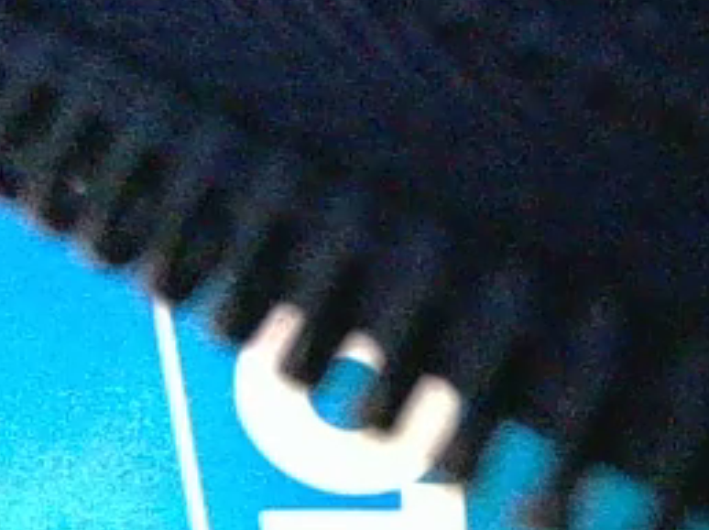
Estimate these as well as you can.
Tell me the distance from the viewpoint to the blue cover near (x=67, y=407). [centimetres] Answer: 9.7 centimeters
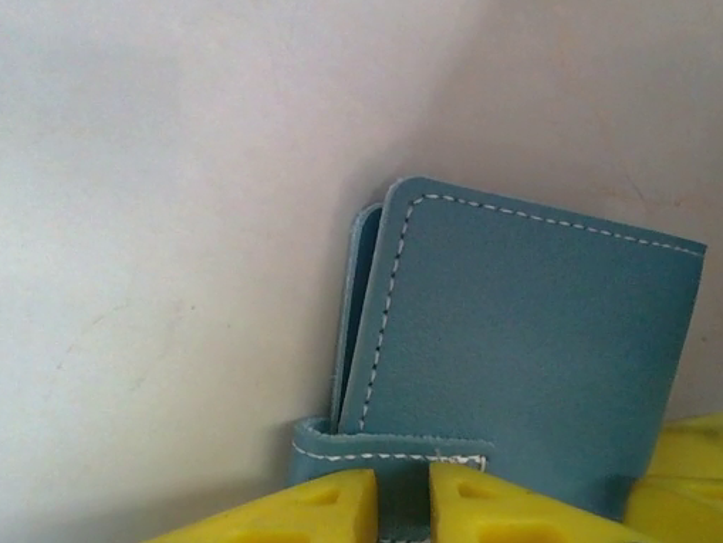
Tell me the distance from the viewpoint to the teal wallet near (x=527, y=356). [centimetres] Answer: 9.3 centimeters
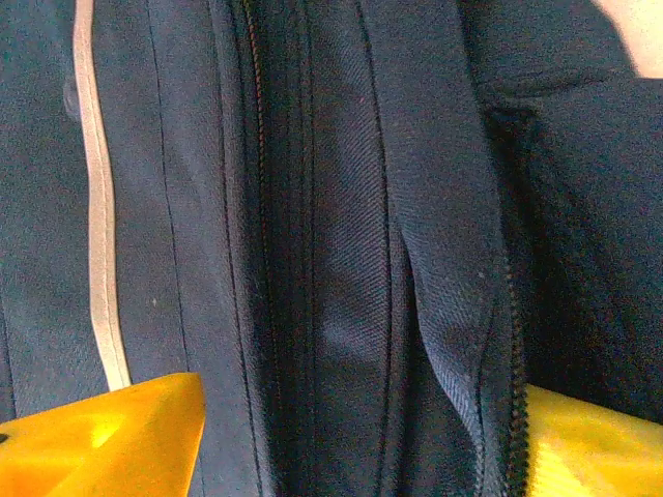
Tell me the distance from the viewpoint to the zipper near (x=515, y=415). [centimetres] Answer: 7.0 centimeters
